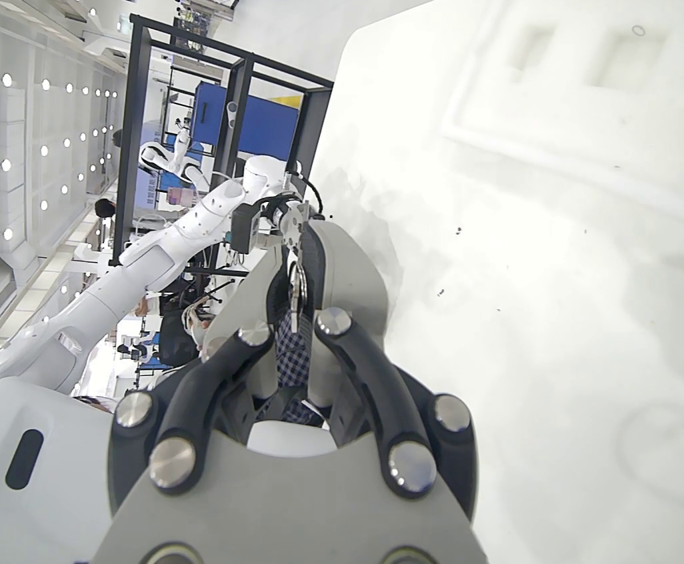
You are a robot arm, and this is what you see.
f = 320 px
**Question:** Which is the more faraway one, point <545, 537> or point <345, 164>?
**Answer:** point <345, 164>

**Question:** What's the camera's distance to point <181, 322>?
**Answer:** 254.4 cm

**Question:** From the camera, how far is point <611, 139>?
**Answer:** 24.9 cm

**Question:** At what distance from the camera does point <521, 61> appear?
**Answer:** 30.9 cm

**Question:** Estimate the distance between the camera and point <257, 166>.
**Answer:** 53.3 cm

**Question:** please estimate depth for point <509, 280>
**Answer:** 36.0 cm

